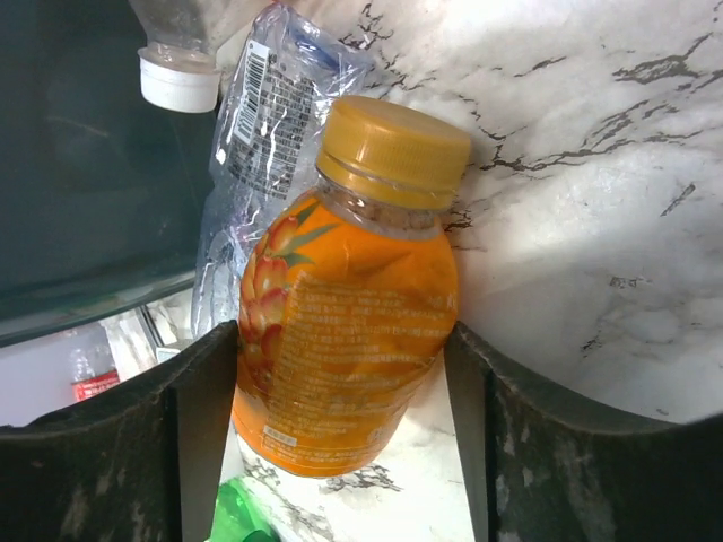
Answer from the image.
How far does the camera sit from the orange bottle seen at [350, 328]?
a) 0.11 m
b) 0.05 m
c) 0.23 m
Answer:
a
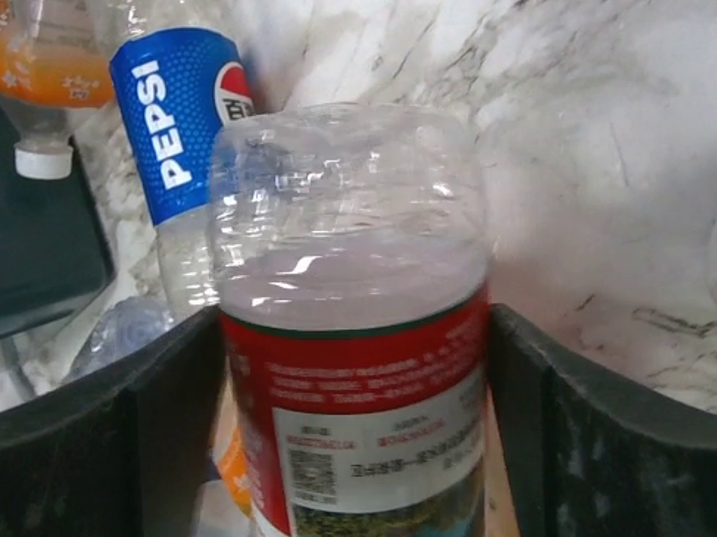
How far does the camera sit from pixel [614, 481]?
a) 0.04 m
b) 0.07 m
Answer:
b
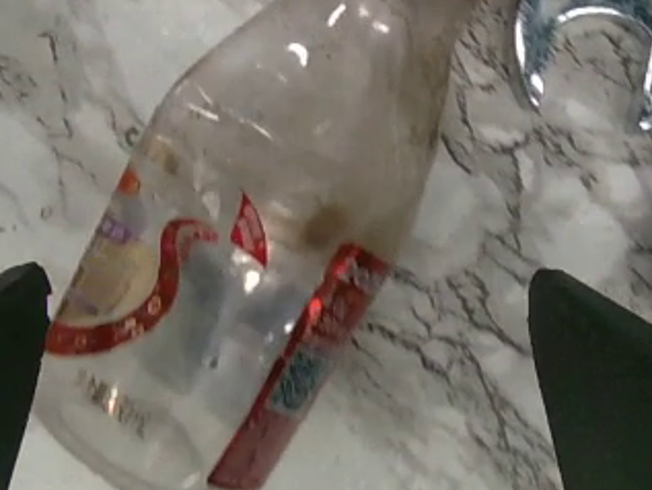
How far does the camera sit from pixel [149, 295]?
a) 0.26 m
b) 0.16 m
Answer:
b
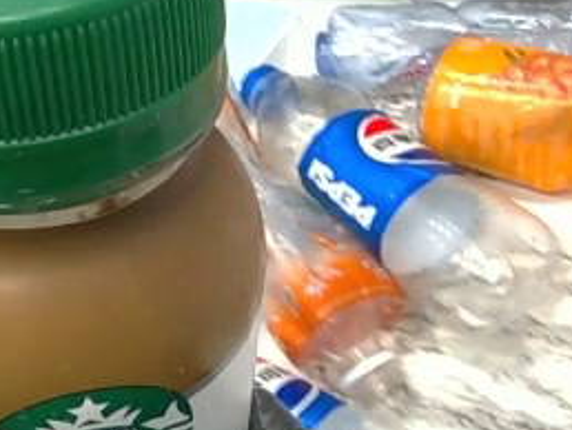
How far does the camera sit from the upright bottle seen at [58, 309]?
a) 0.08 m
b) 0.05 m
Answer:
a
